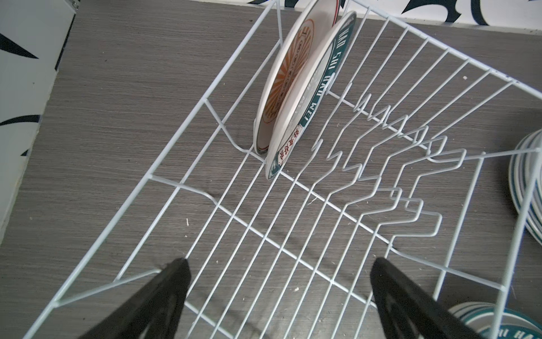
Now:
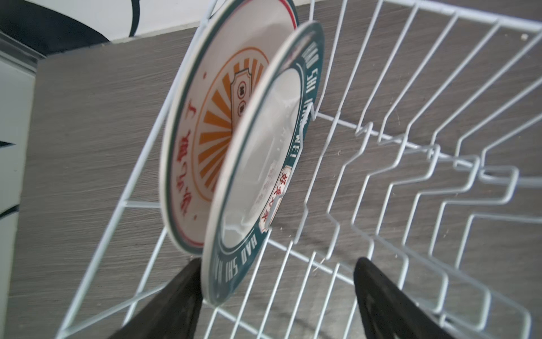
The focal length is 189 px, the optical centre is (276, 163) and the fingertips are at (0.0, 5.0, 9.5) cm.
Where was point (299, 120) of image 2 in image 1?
[317, 91]
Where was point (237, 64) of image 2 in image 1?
[305, 27]
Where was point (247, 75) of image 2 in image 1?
[304, 37]
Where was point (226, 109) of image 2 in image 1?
[289, 55]
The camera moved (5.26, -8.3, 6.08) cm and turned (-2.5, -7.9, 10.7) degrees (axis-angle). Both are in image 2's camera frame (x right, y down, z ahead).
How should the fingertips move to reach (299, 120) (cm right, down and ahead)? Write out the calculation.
Same point in image 1: (317, 91)
Lens distortion: small, but non-square pixels can throw off triangulation
Depth ≈ 18.5 cm
Right of the camera ≈ 2.3 cm
Down from the camera ≈ -3.9 cm
From the fingertips = (right, down, depth) - fingertips = (2.3, -3.9, 18.5) - (0.0, 5.0, 9.5) = (2.3, -8.9, 9.0) cm
Between the fingers? no
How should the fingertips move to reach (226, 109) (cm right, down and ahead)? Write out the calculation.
Same point in image 1: (289, 55)
Lens distortion: small, but non-square pixels can throw off triangulation
Depth ≈ 10.2 cm
Right of the camera ≈ -2.7 cm
Down from the camera ≈ -2.7 cm
From the fingertips = (right, down, depth) - fingertips = (-2.7, -2.7, 10.2) - (0.0, 5.0, 9.5) = (-2.7, -7.7, 0.7) cm
Between the fingers? no
